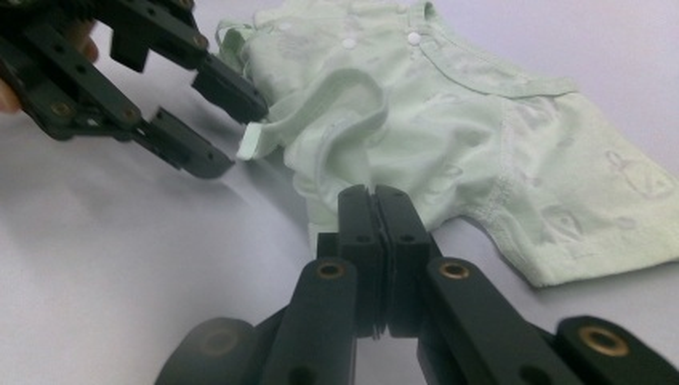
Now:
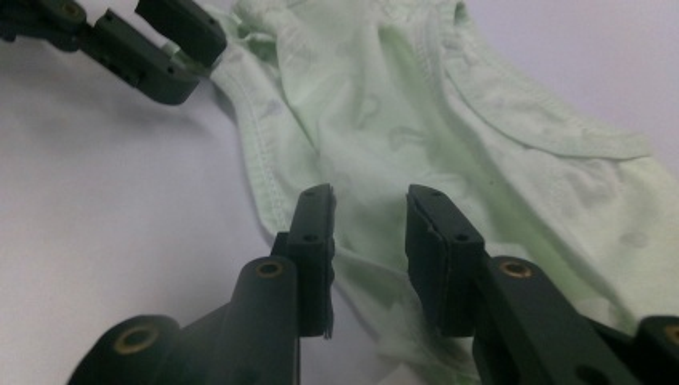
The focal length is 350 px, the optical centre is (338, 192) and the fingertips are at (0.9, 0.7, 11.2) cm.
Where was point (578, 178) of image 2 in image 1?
[525, 110]
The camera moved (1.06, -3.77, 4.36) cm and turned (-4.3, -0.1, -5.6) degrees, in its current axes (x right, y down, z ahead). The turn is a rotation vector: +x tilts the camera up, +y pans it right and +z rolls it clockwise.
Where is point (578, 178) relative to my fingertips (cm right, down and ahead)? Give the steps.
Match in image 1: (525, 110)
Lens distortion: small
With the camera's turn undone = (525, 110) rotated by (4.3, 0.1, 5.6) degrees = (538, 101)
Parallax in y = 101 - 178 = -77 px
Pixels from centre = 101 - 192 = -91 px
Depth = (focal length * move down - pixels from centre * move ahead) / parallax = (350 * (-3.77) - (-91) * 4.36) / (-77) = (-1319.5 - (-396.76)) / (-77) = -922.74 / (-77) = 12.0 cm
Right of the camera = (x - centre x) * depth / focal length = (578 - 338) * 12.0 / 350 = 8.2 cm
Down from the camera = (y - centre y) * depth / focal length = (178 - 192) * 12.0 / 350 = -0.5 cm
From the fingertips = (right, down, depth) - fingertips = (8.2, -0.5, 12.0) - (0.9, 0.7, 11.2) = (7.3, -1.2, 0.8) cm
Between the fingers? no
